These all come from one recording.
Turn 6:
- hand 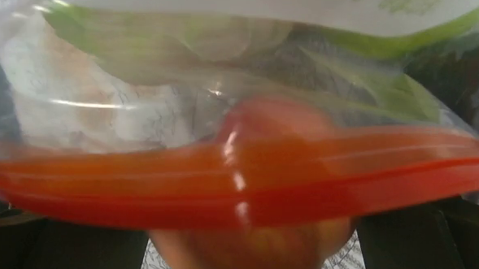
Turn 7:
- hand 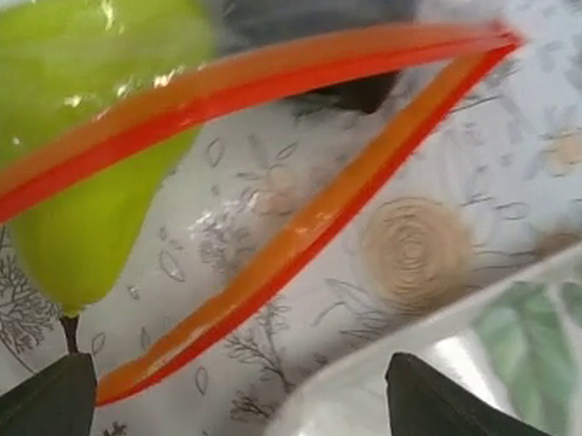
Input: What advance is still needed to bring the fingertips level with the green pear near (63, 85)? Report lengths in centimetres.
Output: 4.3 cm along the approach axis.
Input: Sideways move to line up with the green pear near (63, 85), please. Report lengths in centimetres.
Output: 3.7 cm to the left, approximately.
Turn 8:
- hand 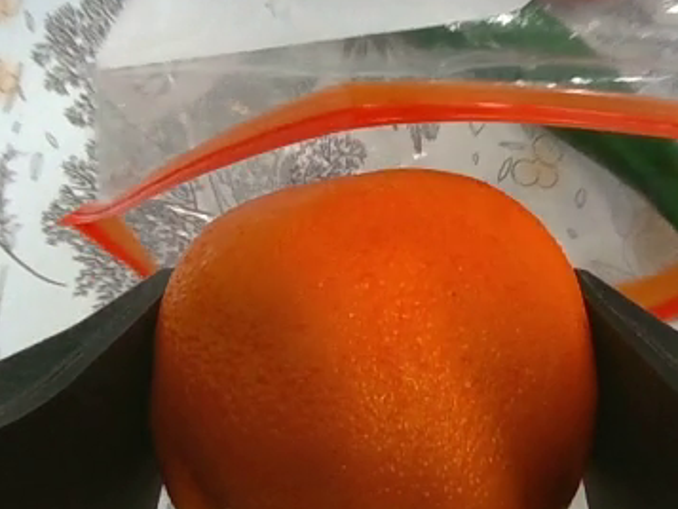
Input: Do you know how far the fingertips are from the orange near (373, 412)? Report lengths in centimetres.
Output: approx 5.7 cm
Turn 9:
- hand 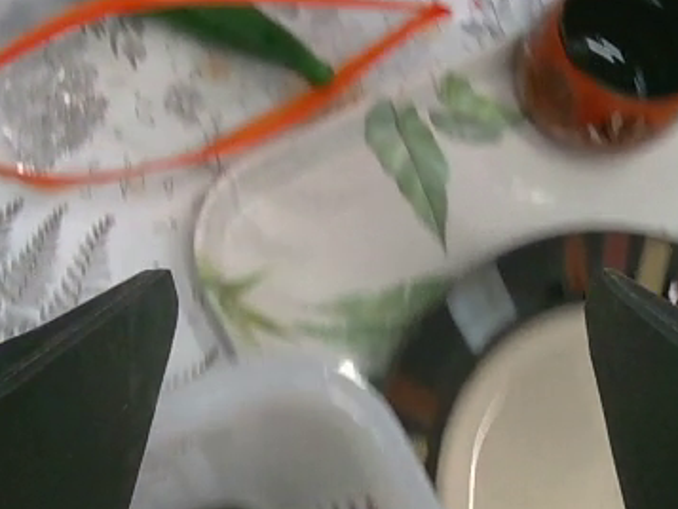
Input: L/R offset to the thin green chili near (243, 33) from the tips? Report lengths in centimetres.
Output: Best guess: 6.4 cm to the left.
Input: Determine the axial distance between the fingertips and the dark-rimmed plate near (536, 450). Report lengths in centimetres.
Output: About 3.2 cm, forward only.
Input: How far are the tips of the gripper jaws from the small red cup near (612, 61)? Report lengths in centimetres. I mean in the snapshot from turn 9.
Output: Something like 25.8 cm.
